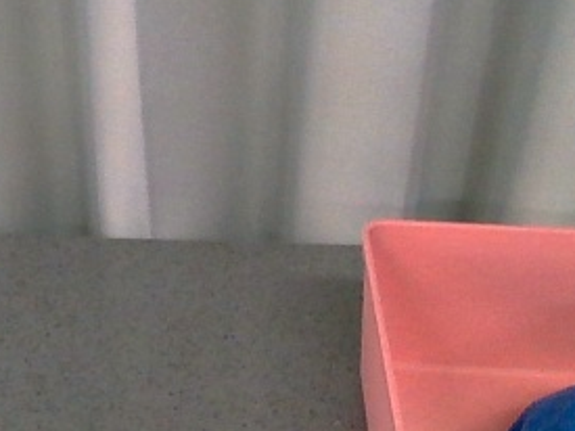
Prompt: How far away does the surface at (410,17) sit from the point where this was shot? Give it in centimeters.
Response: 57.8 centimeters

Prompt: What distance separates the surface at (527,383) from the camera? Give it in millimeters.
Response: 551 millimeters

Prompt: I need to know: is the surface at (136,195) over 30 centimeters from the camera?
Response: yep

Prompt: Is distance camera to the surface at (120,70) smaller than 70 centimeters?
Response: yep

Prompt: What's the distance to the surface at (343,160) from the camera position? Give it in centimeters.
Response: 64.2 centimeters

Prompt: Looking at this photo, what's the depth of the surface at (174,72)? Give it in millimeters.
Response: 596 millimeters

